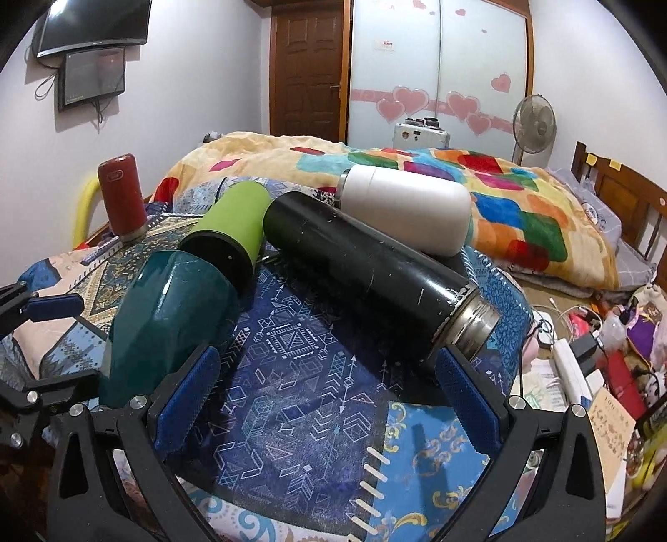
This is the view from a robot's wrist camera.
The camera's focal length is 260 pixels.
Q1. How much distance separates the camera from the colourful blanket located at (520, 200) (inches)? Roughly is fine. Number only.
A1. 23

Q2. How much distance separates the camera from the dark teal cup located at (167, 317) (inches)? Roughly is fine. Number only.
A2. 4

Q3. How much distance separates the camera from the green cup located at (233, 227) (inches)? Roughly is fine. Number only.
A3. 7

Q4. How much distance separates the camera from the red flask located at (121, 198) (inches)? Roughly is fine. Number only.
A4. 10

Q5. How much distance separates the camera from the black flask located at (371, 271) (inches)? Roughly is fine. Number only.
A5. 6

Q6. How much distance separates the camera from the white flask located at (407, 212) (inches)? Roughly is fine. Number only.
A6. 9

